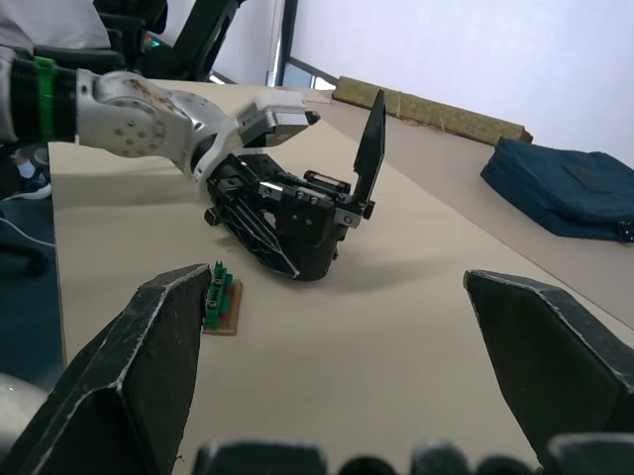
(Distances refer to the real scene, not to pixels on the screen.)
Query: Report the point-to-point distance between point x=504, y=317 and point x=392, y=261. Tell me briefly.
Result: ~9.9 inches
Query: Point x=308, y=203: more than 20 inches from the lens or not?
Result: no
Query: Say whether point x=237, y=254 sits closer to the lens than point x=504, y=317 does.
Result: no
